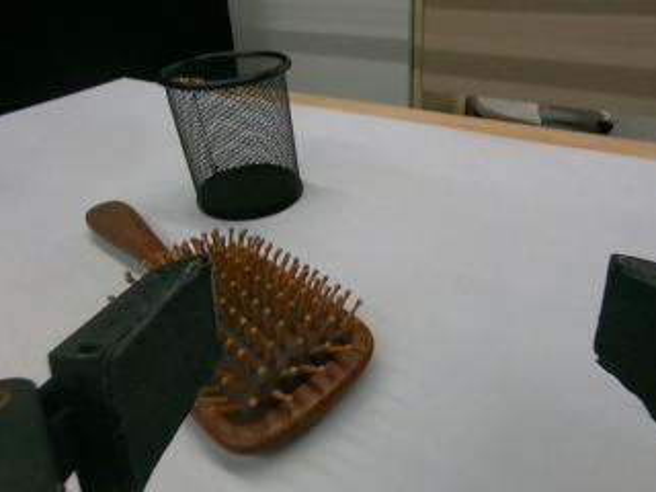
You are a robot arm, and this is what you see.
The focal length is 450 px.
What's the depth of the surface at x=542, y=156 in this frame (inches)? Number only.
14.7
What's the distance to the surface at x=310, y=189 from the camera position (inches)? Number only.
14.2
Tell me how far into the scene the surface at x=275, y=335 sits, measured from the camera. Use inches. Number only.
7.6
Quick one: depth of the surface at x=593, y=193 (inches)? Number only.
12.6
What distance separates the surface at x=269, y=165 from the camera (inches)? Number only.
12.4
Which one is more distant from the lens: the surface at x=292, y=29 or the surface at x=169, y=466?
surface at x=292, y=29
